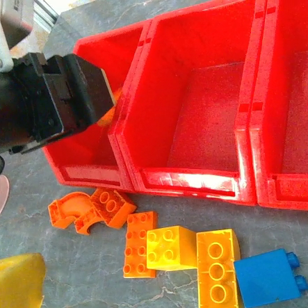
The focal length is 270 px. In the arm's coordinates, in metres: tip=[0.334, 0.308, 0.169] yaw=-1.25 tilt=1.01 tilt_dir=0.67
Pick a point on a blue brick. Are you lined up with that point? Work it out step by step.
Blue brick: at (269, 278)
Where the gripper would land if lowered straight down: (265, 283)
Error right in the picture ≈ 0.003 m
Error up in the picture ≈ 0.003 m
Picture right, in the arm's axes = (cos(yaw), sin(yaw)) = (cos(-1.25), sin(-1.25)) = (0.315, -0.949)
Picture up, in the arm's axes = (-sin(yaw), cos(yaw)) = (0.949, 0.315)
Move = error right * picture right + error up * picture up = 0.003 * (0.315, -0.949) + 0.003 * (0.949, 0.315) = (0.004, -0.002) m
Goal = tip + move = (0.334, 0.308) + (0.004, -0.002) = (0.338, 0.306) m
Length of the move = sqrt(0.004^2 + (-0.002)^2) = 0.004 m
Lined up (within 0.02 m)? 0.004 < 0.02, so yes
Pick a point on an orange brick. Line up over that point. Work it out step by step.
Orange brick: at (139, 253)
Where the gripper would land if lowered straight down: (265, 283)
Error right in the picture ≈ -0.120 m
Error up in the picture ≈ 0.030 m
Picture right, in the arm's axes = (cos(yaw), sin(yaw)) = (cos(-1.25), sin(-1.25)) = (0.315, -0.949)
Picture up, in the arm's axes = (-sin(yaw), cos(yaw)) = (0.949, 0.315)
Move = error right * picture right + error up * picture up = -0.120 * (0.315, -0.949) + 0.030 * (0.949, 0.315) = (-0.009, 0.123) m
Goal = tip + move = (0.334, 0.308) + (-0.009, 0.123) = (0.325, 0.431) m
Length of the move = sqrt((-0.009)^2 + 0.123^2) = 0.123 m
Lined up before the move (within 0.02 m)? 0.123 >= 0.02, so no
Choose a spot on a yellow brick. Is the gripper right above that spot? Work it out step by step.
Yellow brick: at (171, 249)
Where the gripper would land if lowered straight down: (265, 283)
Error right in the picture ≈ -0.070 m
Error up in the picture ≈ 0.027 m
Picture right, in the arm's axes = (cos(yaw), sin(yaw)) = (cos(-1.25), sin(-1.25)) = (0.315, -0.949)
Picture up, in the arm's axes = (-sin(yaw), cos(yaw)) = (0.949, 0.315)
Move = error right * picture right + error up * picture up = -0.070 * (0.315, -0.949) + 0.027 * (0.949, 0.315) = (0.004, 0.075) m
Goal = tip + move = (0.334, 0.308) + (0.004, 0.075) = (0.338, 0.383) m
Length of the move = sqrt(0.004^2 + 0.075^2) = 0.075 m
Lined up (within 0.02 m)? 0.075 >= 0.02, so no
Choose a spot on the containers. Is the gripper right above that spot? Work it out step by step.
Containers: at (255, 192)
Where the gripper would land if lowered straight down: (265, 283)
Error right in the picture ≈ 0.002 m
Error up in the picture ≈ 0.065 m
Picture right, in the arm's axes = (cos(yaw), sin(yaw)) = (cos(-1.25), sin(-1.25)) = (0.315, -0.949)
Picture up, in the arm's axes = (-sin(yaw), cos(yaw)) = (0.949, 0.315)
Move = error right * picture right + error up * picture up = 0.002 * (0.315, -0.949) + 0.065 * (0.949, 0.315) = (0.062, 0.019) m
Goal = tip + move = (0.334, 0.308) + (0.062, 0.019) = (0.396, 0.327) m
Length of the move = sqrt(0.062^2 + 0.019^2) = 0.065 m
Lined up (within 0.02 m)? 0.065 >= 0.02, so no
